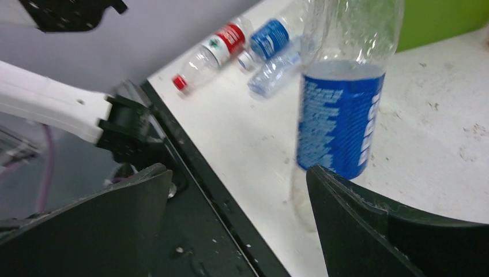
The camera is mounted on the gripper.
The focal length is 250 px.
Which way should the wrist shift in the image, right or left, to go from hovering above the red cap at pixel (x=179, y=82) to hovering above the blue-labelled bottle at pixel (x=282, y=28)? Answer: right
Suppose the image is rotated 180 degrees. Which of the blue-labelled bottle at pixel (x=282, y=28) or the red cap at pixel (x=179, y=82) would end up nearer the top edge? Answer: the red cap
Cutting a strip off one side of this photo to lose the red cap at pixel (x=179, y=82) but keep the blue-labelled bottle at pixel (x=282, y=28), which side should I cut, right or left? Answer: left
